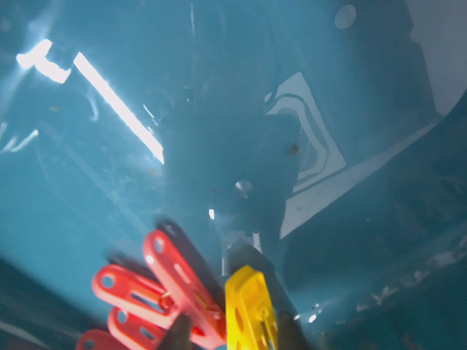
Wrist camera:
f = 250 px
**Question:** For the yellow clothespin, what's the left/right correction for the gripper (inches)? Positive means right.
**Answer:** 0.2

